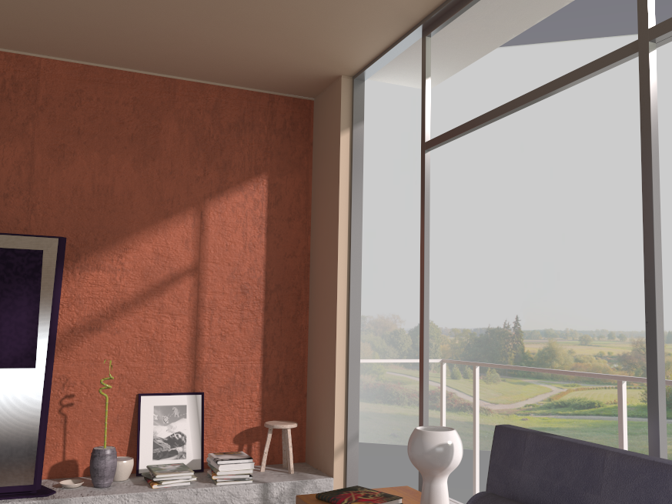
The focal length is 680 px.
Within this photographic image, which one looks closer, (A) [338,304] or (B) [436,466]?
(B) [436,466]

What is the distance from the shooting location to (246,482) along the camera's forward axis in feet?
14.9

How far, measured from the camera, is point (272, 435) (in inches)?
204

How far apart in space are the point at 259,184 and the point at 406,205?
56.3 feet

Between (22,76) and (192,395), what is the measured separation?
2515 mm

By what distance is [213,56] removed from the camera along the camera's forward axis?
187 inches

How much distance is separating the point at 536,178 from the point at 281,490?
59.7 feet

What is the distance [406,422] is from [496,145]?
362 inches

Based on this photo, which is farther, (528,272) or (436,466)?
(528,272)

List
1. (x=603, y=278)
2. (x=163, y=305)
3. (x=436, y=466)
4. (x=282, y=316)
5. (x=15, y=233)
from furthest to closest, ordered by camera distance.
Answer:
(x=603, y=278), (x=282, y=316), (x=163, y=305), (x=15, y=233), (x=436, y=466)

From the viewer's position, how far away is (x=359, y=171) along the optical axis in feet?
16.4

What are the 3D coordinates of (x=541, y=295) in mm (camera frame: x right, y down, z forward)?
(6259, 1313, 20641)

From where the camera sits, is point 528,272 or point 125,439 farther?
point 528,272

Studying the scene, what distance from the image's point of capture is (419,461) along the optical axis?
105 inches

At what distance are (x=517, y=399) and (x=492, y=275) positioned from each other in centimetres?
384

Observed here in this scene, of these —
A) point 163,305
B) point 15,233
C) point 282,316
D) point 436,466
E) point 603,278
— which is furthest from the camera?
point 603,278

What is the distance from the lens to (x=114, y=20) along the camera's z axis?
4.23 meters

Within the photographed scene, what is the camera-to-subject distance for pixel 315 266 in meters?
5.31

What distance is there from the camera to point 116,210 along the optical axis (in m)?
4.90

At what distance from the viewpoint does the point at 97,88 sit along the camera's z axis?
4932 millimetres

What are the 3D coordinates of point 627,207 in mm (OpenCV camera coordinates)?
(8704, -1332, 20195)

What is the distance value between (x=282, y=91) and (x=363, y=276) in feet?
56.2

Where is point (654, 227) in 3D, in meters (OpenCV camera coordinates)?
(1.14, -0.09, 2.42)
